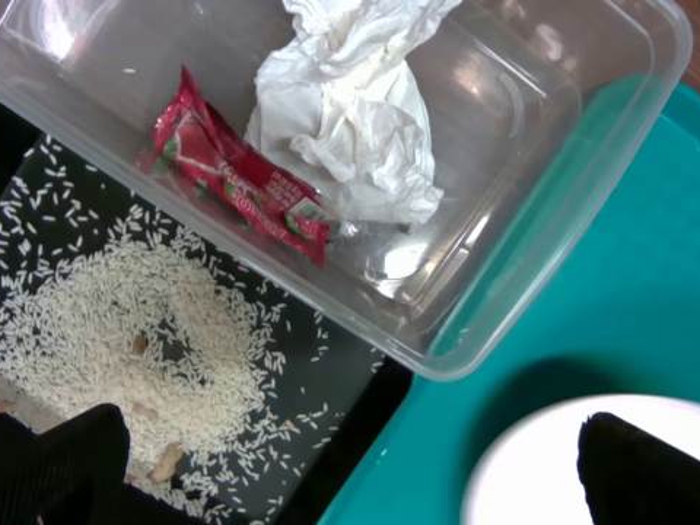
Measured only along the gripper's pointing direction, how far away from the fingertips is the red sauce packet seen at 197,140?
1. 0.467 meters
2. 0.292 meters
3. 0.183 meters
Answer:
3
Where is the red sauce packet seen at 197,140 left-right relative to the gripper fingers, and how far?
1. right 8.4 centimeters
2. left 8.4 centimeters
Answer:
2
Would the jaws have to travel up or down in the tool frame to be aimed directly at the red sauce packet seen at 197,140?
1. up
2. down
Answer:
1
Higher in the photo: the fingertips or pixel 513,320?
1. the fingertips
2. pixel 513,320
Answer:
2
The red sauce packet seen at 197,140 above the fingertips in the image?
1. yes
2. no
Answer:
1
